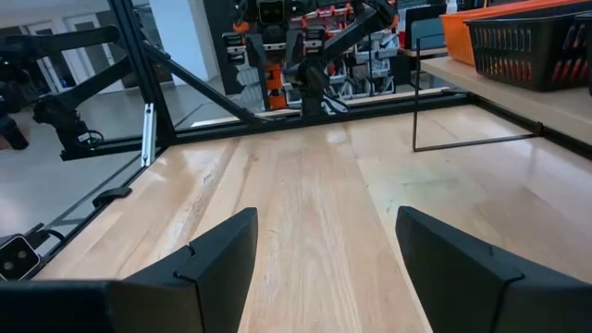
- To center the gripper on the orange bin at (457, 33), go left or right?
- Right.
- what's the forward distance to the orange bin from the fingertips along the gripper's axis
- 312 millimetres.
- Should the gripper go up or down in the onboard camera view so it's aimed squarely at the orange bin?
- Up.
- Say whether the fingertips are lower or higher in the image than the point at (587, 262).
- Higher.
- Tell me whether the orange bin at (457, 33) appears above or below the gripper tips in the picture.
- Above.
